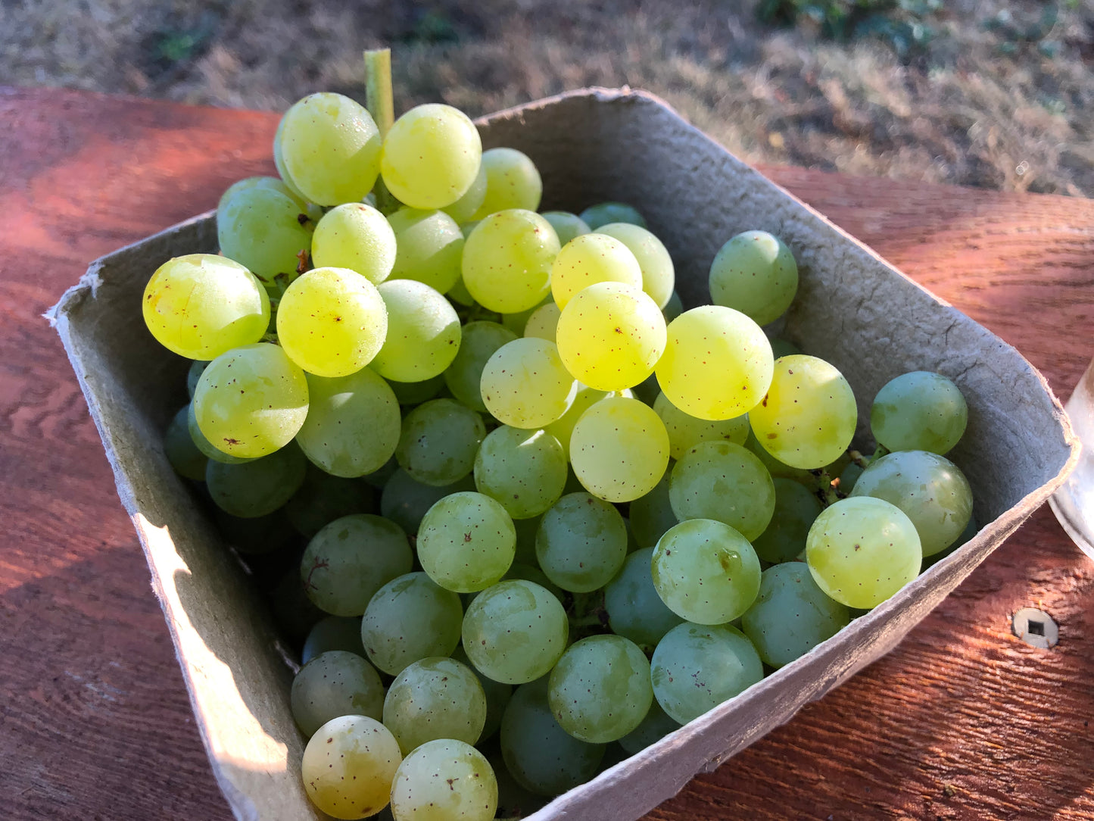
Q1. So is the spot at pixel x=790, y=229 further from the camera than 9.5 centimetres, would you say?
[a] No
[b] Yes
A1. [b]

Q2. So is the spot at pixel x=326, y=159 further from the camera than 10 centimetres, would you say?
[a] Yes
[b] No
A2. [a]

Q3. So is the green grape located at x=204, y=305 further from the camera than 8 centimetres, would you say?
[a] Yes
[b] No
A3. [a]

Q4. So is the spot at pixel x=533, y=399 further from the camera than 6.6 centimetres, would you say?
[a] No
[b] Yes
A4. [b]

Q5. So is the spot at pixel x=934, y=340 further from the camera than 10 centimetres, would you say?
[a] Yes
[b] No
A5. [a]

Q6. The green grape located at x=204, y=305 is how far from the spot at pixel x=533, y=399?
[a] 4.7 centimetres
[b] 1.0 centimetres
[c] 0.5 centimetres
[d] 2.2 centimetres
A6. [a]

